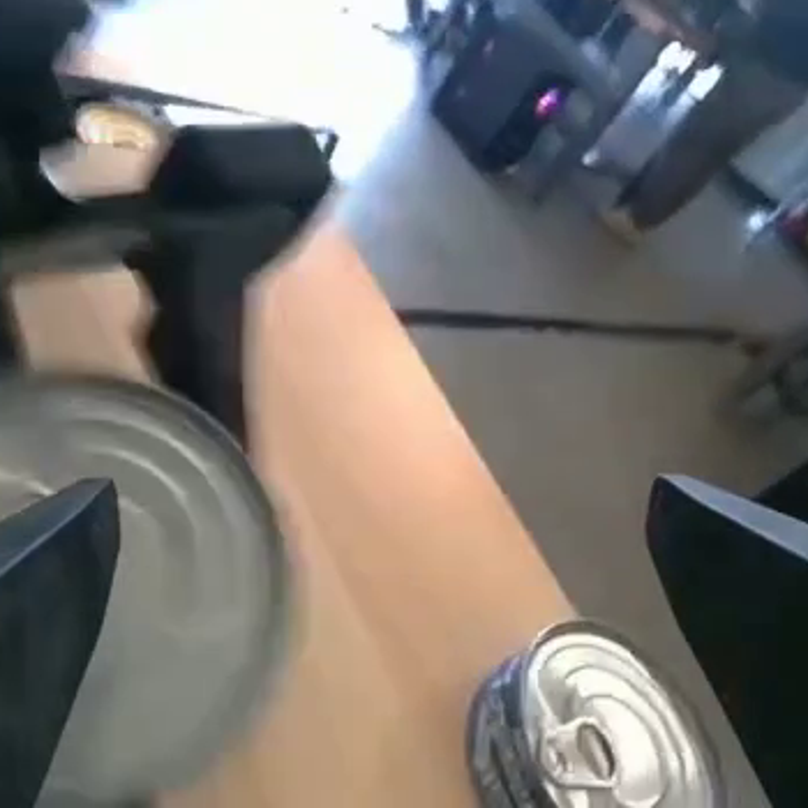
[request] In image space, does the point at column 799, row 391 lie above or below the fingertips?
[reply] above
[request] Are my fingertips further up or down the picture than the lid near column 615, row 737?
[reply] up
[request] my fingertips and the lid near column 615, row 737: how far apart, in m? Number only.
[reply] 0.192
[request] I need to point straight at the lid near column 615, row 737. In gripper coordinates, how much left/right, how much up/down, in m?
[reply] 0.085 right, then 0.141 down
